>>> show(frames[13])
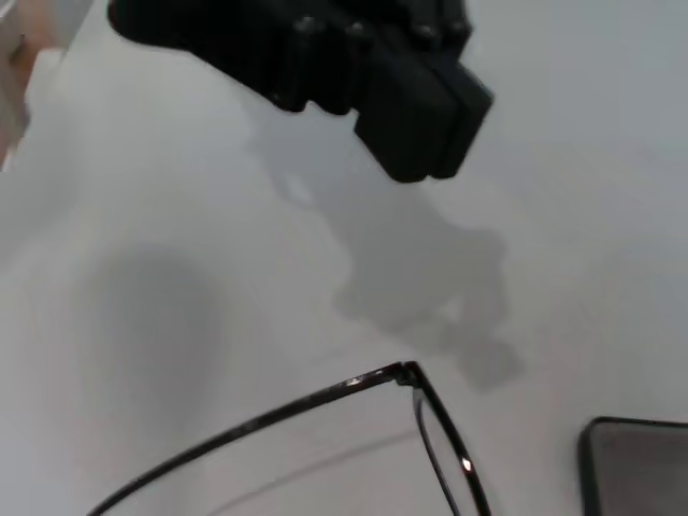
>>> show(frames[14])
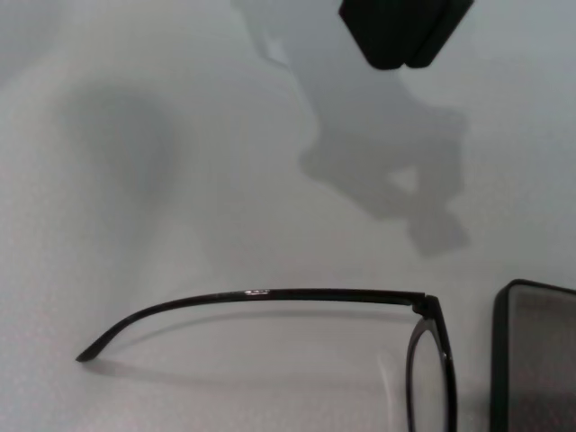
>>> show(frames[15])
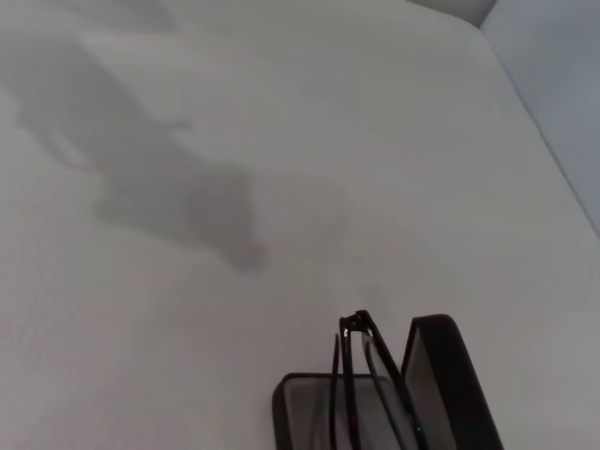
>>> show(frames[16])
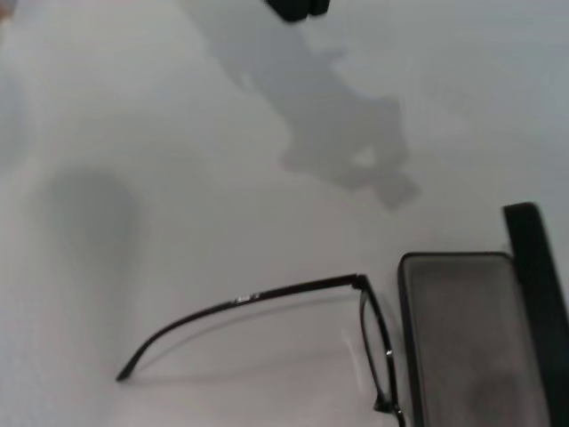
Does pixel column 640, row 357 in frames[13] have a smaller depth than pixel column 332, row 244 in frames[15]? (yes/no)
yes
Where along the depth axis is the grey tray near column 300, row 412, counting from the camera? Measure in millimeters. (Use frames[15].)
271
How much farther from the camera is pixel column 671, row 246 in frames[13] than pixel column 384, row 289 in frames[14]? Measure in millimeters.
84
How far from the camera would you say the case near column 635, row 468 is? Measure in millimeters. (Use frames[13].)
276
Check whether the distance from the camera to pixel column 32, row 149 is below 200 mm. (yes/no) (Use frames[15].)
no
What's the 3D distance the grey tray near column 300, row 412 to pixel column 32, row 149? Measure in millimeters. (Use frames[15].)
201
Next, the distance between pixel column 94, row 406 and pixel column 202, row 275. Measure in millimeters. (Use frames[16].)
93
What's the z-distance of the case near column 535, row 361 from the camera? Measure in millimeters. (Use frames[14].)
248
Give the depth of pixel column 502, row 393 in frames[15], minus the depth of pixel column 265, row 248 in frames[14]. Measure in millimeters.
81
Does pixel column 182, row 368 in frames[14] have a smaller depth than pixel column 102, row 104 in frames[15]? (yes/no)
yes
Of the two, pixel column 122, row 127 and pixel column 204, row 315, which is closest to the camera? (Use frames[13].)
pixel column 204, row 315
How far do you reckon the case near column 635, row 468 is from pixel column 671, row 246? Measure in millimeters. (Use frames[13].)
129
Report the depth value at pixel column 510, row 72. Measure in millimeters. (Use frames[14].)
330
